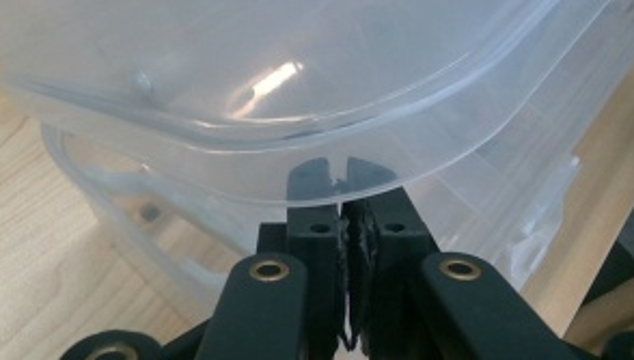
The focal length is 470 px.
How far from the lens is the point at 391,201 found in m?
0.10

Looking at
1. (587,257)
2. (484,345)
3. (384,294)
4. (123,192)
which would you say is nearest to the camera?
(484,345)

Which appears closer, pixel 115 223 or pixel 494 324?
pixel 494 324

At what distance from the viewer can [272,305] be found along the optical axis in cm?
6.7

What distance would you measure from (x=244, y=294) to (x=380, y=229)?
0.094ft

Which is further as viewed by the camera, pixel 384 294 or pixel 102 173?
pixel 102 173

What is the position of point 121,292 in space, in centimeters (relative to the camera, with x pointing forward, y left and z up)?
(25.7, 11.1, -6.4)

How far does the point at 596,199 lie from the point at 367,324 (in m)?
0.35

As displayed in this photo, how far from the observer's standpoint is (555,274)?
33.1cm

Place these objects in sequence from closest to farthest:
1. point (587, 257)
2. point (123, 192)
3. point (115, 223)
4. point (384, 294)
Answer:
point (384, 294) < point (115, 223) < point (123, 192) < point (587, 257)

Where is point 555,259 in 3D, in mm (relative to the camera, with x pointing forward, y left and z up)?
(337, -170, -57)

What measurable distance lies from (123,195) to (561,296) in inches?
11.77

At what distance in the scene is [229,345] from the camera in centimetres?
5.7

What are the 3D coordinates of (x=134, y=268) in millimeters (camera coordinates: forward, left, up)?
(265, 106, -51)

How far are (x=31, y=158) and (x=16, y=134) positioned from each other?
0.066 ft

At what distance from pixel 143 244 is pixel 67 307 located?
5.2 centimetres

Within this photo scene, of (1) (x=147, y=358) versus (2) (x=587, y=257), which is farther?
(2) (x=587, y=257)

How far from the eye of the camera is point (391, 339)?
0.277 feet

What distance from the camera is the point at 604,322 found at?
0.36 metres

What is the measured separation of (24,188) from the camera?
0.893 feet

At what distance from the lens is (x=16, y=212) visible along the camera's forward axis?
10.41 inches

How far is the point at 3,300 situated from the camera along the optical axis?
24.1 centimetres

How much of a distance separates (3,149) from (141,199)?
3.55 inches
